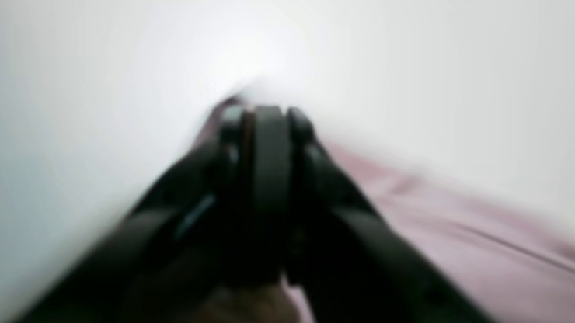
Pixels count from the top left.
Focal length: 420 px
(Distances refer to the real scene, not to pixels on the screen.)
The distance from the spot at [128, 190] to the spot at [127, 15] is 0.067 m.
The Euclidean distance from the spot at [66, 141] to the spot at [556, 163] measures 0.233 m.
From the look of it, the spot at [127, 15] is 0.154 m from the camera.
The distance from the spot at [374, 103] to the spot at [504, 102] is 0.081 m.
The z-distance from the camera to the spot at [128, 190] is 0.138 m.
The image puts the spot at [66, 141] at a depth of 0.134 m.
